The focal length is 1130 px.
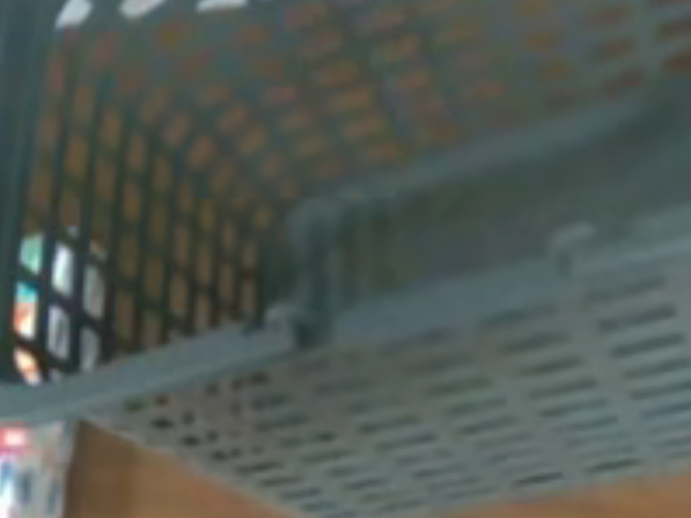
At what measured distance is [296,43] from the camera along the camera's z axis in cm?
64.2

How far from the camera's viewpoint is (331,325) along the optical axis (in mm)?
370

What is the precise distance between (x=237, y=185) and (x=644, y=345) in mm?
341

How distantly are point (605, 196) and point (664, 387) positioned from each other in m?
0.227

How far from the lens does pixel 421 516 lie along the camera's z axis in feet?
2.043

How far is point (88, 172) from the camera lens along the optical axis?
0.568 meters

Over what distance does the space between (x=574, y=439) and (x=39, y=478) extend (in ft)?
1.194

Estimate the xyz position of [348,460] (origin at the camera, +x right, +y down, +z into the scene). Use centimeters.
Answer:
(0.1, 9.1, 50.1)

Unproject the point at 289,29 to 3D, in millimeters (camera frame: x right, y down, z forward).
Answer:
(-32, -124, 636)

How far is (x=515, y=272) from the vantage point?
0.352 meters

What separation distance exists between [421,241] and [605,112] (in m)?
0.129

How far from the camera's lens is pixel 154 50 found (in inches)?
24.24

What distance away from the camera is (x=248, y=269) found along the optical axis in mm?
696

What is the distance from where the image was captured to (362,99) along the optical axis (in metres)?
0.678

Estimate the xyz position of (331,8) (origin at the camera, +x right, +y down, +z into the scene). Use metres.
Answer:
(-0.009, -0.133, 0.626)

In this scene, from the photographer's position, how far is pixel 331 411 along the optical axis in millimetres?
449
